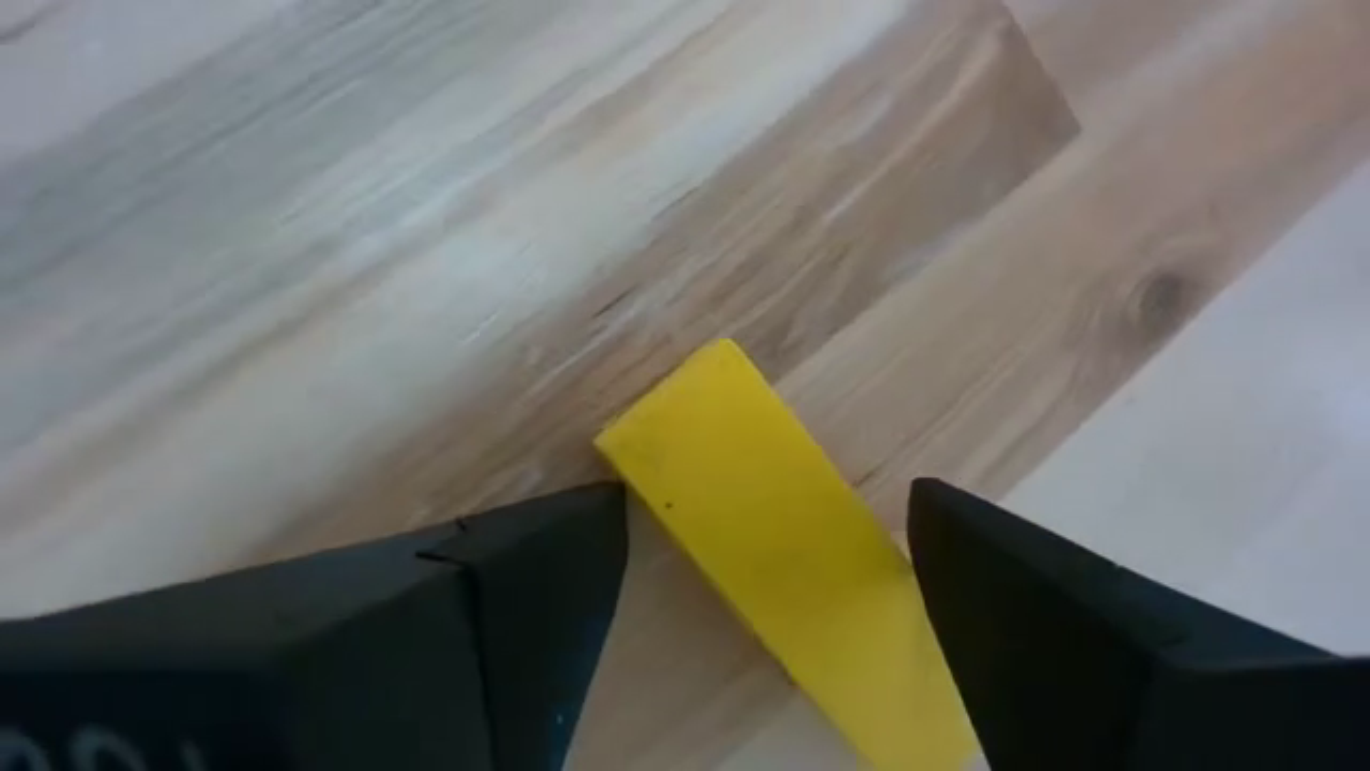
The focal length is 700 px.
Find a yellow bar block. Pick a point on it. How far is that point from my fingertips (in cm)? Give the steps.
Where the fingertips would meet: pixel (756, 514), depth ≈ 11.0 cm
Yellow bar block: pixel (731, 472), depth ≈ 9.8 cm
Ahead = object depth - fingertip depth = 9.8 - 11.0 = -1.2 cm
Right of the fingertips ≈ -0.5 cm
Down from the fingertips ≈ -0.8 cm
Total distance = √(ahead² + right² + down²) = √((-1.2)² + (-0.5)² + (-0.8)²) = 1.5 cm
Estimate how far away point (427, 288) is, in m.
0.097
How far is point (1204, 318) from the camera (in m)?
0.125
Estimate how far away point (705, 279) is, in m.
0.105
